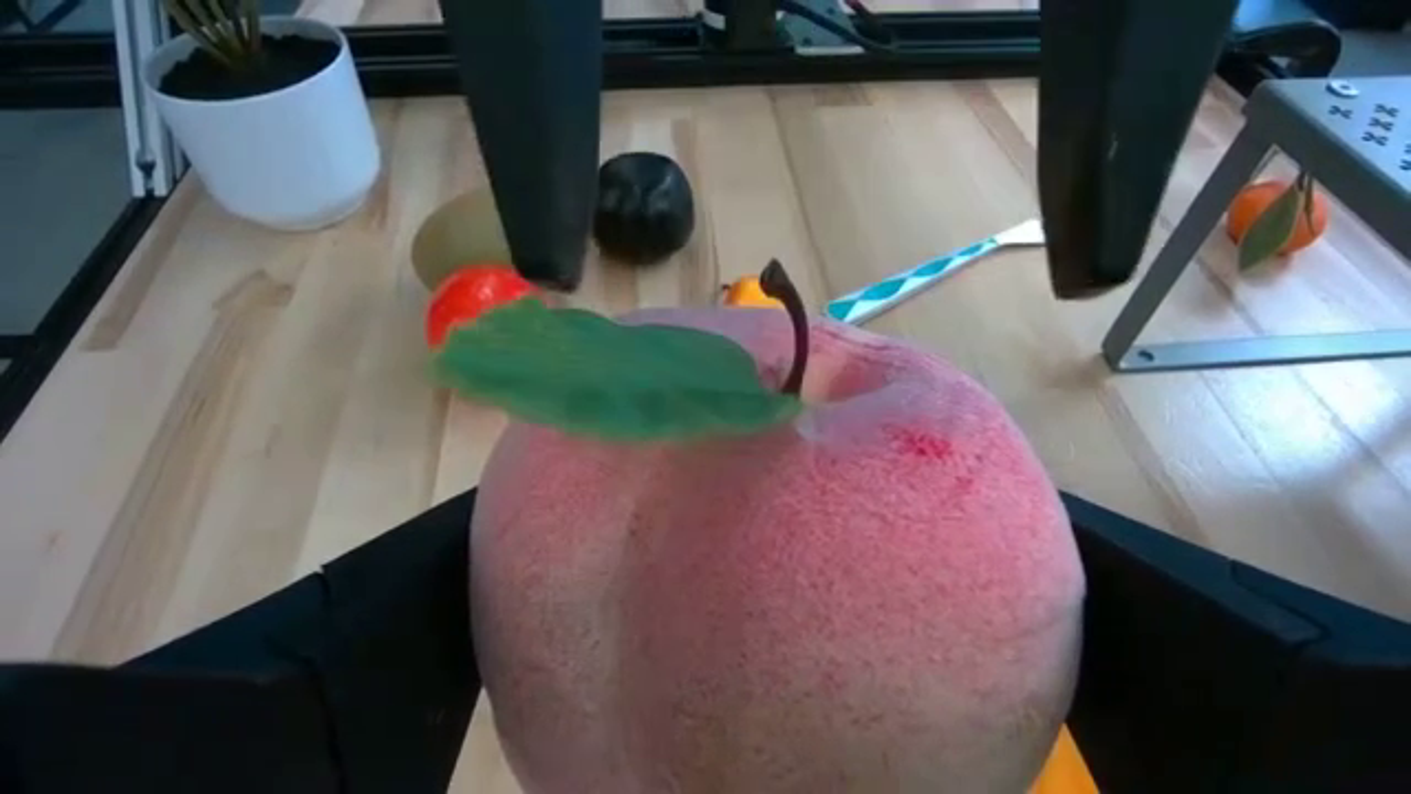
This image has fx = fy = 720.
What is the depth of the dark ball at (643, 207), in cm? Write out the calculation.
Real size ≈ 5.5 cm
Endpoints: (643, 153), (643, 263)
Size in the image = 263 - 153 = 110 px
Depth = focal length × real size / size in the image = 720 × 5.5 / 110 = 36.0 cm
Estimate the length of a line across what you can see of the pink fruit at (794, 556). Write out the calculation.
Real size ≈ 6.3 cm
Endpoints: (472, 556), (1076, 556)
Size in the image = 1076 - 472 = 604 px
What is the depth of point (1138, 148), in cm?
6.3
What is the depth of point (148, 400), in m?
0.32
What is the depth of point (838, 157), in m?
0.46
